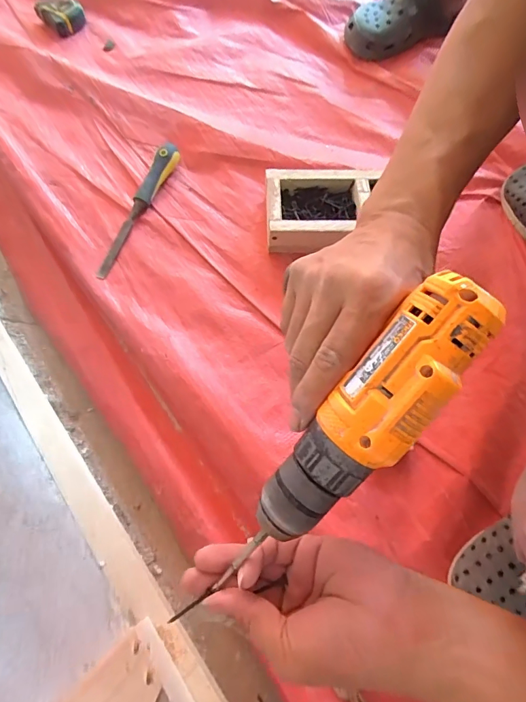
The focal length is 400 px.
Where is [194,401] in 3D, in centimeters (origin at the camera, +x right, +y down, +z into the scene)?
(-8.6, 6.4, 50.5)

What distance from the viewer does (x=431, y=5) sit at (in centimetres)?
70.3

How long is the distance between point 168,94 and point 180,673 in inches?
32.46

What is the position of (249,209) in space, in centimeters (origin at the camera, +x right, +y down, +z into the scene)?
(-2.0, -21.8, 62.0)

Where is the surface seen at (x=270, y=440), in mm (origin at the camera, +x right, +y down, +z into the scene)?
(9, 108, 486)

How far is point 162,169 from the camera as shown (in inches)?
24.61

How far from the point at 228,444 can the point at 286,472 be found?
23.7 centimetres

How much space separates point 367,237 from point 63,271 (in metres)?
0.46

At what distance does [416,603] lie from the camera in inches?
9.57

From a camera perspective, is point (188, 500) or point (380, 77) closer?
point (188, 500)

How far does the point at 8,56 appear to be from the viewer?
68.0 centimetres

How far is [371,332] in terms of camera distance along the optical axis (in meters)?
0.24

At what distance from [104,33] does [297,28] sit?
358 millimetres

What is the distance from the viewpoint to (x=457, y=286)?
0.21 m

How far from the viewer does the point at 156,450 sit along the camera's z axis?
0.51 m

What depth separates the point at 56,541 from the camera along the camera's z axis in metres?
0.38

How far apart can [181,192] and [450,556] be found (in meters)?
0.61

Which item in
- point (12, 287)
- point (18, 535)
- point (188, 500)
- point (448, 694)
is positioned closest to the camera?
point (448, 694)

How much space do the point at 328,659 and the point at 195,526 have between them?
0.866 ft

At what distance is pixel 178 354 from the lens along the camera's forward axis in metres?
0.52

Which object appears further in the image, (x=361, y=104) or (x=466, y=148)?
(x=361, y=104)

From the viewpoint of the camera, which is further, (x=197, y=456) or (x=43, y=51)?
(x=43, y=51)

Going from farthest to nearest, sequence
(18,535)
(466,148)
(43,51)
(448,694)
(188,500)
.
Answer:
(43,51)
(188,500)
(18,535)
(466,148)
(448,694)
